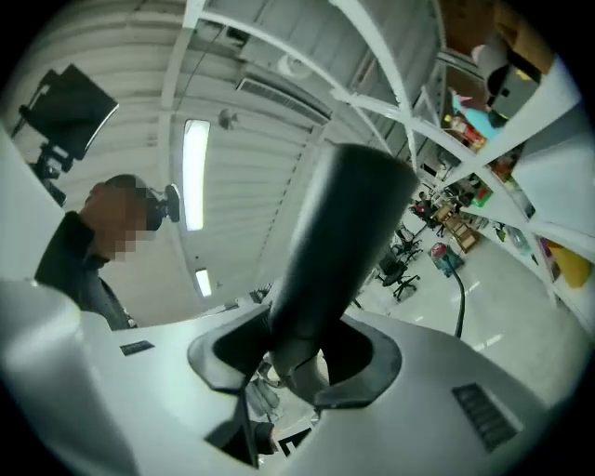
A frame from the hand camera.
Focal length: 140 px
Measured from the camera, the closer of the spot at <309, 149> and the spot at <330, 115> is the spot at <330, 115>.
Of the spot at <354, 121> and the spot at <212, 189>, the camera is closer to the spot at <212, 189>.
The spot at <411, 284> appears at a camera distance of 2.1 m.
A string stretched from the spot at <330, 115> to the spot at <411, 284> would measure 3.1 m.
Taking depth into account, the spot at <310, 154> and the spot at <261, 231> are 1.9 m apart.
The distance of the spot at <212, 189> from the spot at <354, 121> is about 2.9 m.
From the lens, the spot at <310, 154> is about 2.1 m away.
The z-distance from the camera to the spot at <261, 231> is 3.1 m.
